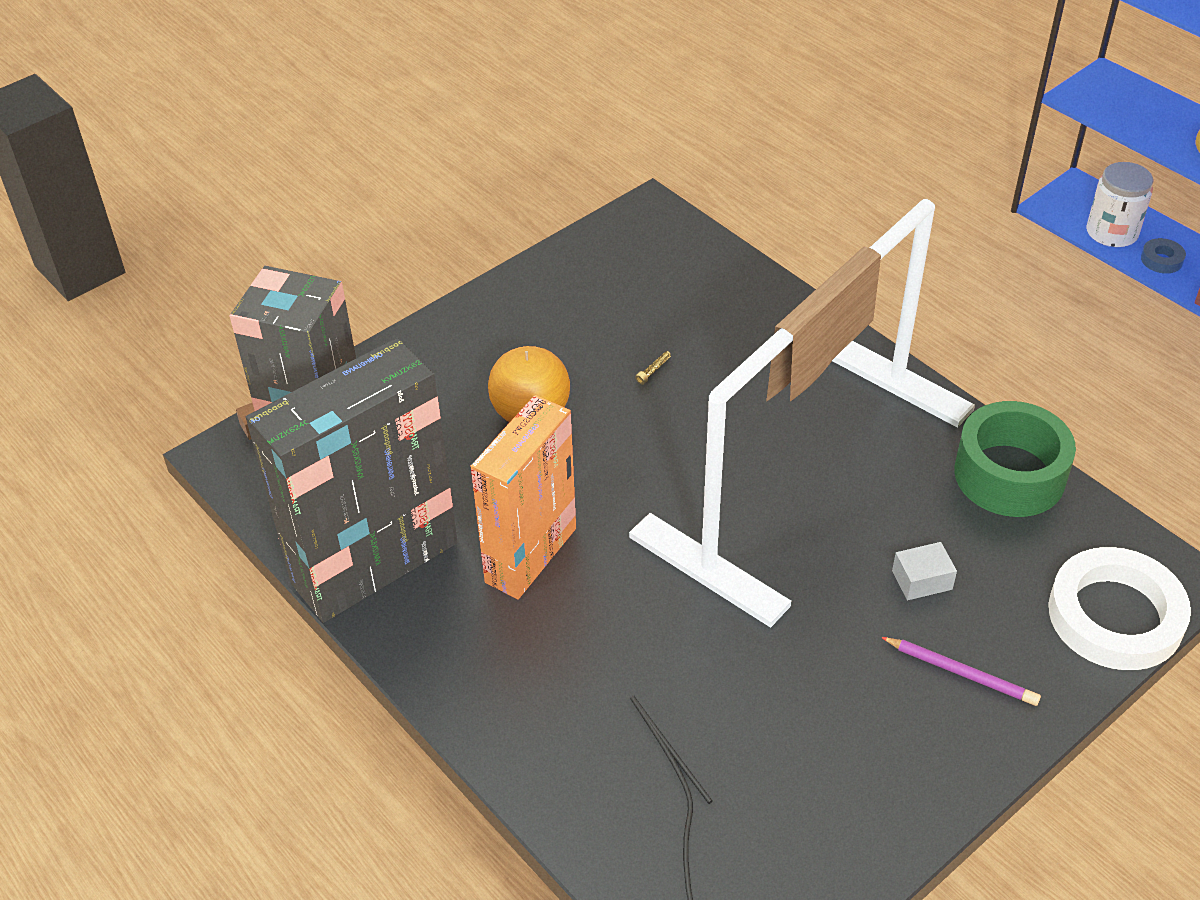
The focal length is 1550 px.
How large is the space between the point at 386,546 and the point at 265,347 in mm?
205

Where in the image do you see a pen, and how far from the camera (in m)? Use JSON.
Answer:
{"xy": [965, 671], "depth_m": 1.311}

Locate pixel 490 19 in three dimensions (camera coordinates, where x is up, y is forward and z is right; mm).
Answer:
(887, 3188, -226)

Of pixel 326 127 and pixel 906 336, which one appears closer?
pixel 906 336

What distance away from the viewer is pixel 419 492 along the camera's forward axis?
1345 millimetres

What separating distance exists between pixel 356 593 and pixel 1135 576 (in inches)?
27.15

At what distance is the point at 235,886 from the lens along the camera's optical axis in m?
1.897

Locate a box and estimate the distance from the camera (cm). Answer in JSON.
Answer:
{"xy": [525, 495], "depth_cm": 130.6}

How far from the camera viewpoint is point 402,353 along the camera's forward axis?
1.280 m

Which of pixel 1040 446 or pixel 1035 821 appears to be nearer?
pixel 1040 446

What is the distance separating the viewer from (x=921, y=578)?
1.356m

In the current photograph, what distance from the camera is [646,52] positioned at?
309.7 cm

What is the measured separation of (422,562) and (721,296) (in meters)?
0.461

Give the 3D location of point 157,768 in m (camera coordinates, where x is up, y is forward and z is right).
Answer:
(-0.414, 2.011, -0.575)

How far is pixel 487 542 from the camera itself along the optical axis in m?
1.345

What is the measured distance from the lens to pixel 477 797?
4.113 ft

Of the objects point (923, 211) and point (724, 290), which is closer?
point (923, 211)

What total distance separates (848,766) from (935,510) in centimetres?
29.3

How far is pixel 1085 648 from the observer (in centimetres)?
132.1
